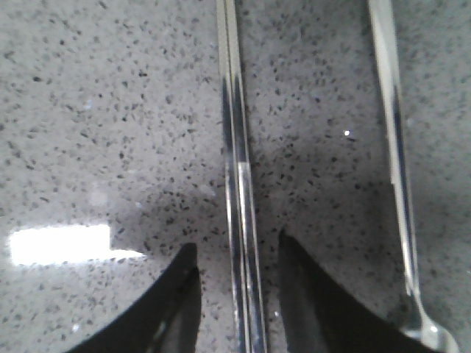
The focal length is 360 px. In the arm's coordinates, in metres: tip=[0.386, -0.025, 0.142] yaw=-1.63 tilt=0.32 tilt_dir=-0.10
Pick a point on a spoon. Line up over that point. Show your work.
Spoon: pixel (419, 326)
Where the gripper would land: (240, 243)
Gap right in the picture ~ 0.073 m
Gap up in the picture ~ -0.036 m
Picture right, in the arm's axes = (cos(yaw), sin(yaw)) = (cos(-1.63), sin(-1.63)) = (-0.059, -0.998)
Picture up, in the arm's axes = (-sin(yaw), cos(yaw)) = (0.998, -0.059)
Move = gap right * picture right + gap up * picture up = 0.073 * (-0.059, -0.998) + (-0.036) * (0.998, -0.059) = (-0.040, -0.071) m
New position = tip + move = (0.386, -0.025) + (-0.040, -0.071) = (0.346, -0.096) m
Distance to move = sqrt((-0.040)**2 + (-0.071)**2) = 0.081 m
Lined up to begin with (within 0.02 m)? 0.081 >= 0.02, so no
